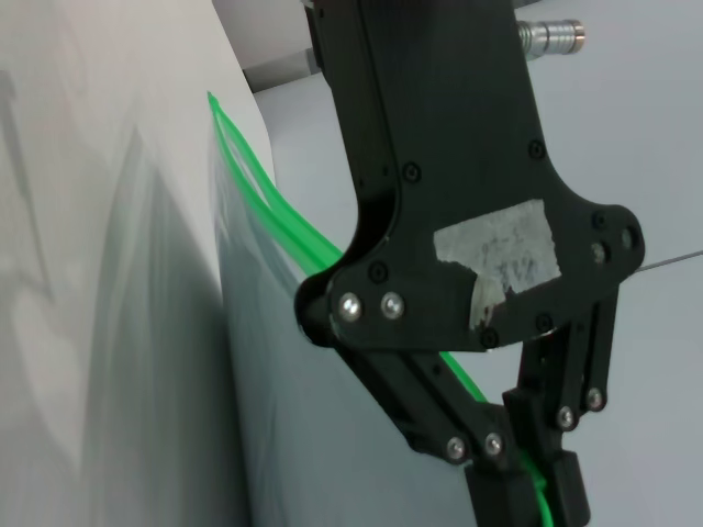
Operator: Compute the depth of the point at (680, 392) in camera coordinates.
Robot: The camera is 18.3 in from the point at (680, 392).
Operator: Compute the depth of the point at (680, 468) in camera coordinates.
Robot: The camera is 17.1 in from the point at (680, 468).
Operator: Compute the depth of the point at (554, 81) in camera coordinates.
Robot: The camera is 26.8 in from the point at (554, 81).
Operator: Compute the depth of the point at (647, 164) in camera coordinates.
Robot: The camera is 23.3 in from the point at (647, 164).
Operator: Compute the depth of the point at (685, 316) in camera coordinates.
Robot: The camera is 19.6 in from the point at (685, 316).
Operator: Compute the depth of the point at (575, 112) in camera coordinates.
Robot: The camera is 25.6 in from the point at (575, 112).
